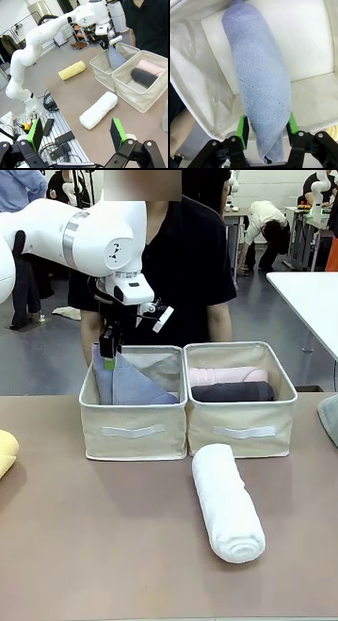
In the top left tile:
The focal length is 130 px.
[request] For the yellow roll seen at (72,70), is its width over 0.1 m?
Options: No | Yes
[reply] No
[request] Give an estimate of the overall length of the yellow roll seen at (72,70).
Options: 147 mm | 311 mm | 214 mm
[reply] 214 mm
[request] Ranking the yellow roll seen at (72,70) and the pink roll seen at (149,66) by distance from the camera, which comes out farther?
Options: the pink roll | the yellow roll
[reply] the yellow roll
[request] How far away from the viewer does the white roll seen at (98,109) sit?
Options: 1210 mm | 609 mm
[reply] 609 mm
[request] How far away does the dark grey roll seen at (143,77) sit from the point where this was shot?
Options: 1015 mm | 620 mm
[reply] 620 mm
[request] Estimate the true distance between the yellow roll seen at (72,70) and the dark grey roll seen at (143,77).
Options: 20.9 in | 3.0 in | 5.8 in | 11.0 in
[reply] 20.9 in
